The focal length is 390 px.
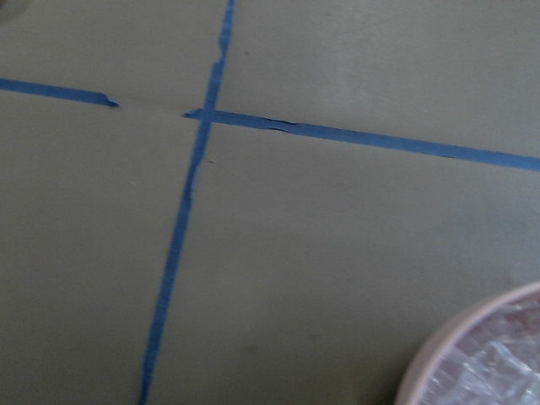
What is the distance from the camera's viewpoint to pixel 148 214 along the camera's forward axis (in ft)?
0.999

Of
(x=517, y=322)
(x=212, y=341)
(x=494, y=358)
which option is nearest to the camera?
(x=494, y=358)

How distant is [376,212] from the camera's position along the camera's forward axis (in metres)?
0.297

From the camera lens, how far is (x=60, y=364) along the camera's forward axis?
11.43 inches

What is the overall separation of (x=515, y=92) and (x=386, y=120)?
4.06 inches

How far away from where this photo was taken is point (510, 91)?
0.306 m

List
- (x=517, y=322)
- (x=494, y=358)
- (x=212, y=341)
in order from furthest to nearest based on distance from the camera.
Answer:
(x=212, y=341) → (x=517, y=322) → (x=494, y=358)

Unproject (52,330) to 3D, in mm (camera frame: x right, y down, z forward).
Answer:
(-165, 98, 295)

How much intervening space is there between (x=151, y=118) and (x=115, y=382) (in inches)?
8.02

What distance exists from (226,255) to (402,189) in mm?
144

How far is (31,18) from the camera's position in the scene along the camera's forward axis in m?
0.336

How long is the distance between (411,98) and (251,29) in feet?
0.468

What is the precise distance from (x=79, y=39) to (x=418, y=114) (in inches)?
11.34

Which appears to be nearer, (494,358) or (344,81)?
(494,358)

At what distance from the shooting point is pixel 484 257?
288 mm

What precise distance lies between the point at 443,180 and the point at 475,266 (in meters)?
0.068

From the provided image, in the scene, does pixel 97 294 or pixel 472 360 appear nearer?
pixel 472 360

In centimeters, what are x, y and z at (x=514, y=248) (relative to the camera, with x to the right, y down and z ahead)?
(18.0, 3.5, 28.8)

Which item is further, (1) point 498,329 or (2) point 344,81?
(2) point 344,81

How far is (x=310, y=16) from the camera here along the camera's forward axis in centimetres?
32.4

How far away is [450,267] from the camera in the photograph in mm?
288

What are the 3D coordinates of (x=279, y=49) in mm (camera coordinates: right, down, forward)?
(7, -125, 321)

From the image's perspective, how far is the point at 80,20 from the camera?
333mm
